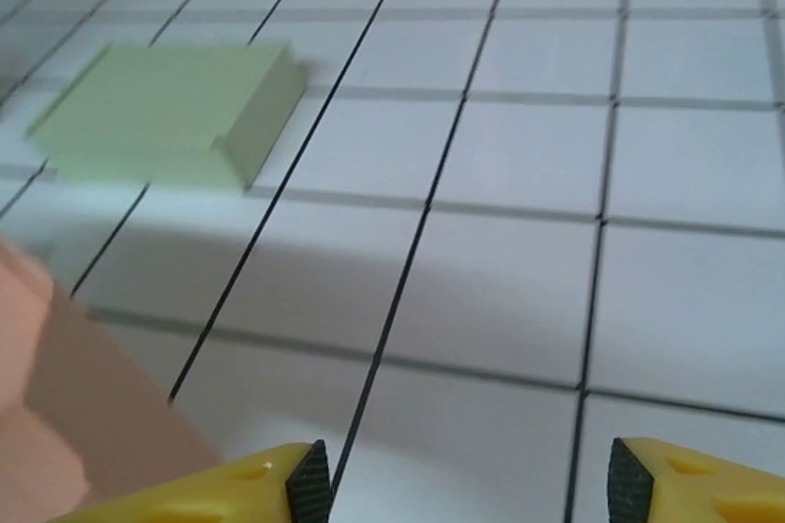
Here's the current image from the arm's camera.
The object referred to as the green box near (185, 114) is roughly 0.17 m long.
